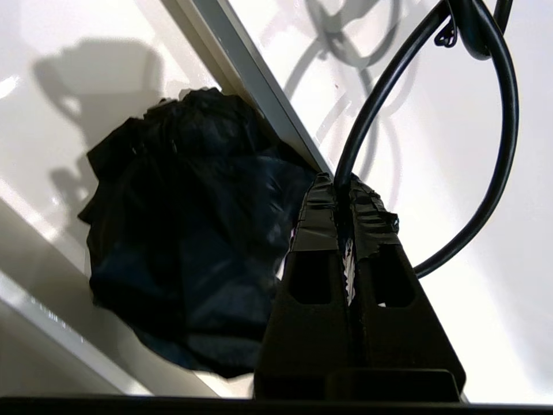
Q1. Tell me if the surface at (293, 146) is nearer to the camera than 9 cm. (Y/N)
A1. N.

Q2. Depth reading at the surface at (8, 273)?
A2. ~25.4 cm.

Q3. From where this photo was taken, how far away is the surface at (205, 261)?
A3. ~21.6 cm.

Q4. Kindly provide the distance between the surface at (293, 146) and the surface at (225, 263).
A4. ~7.9 cm.

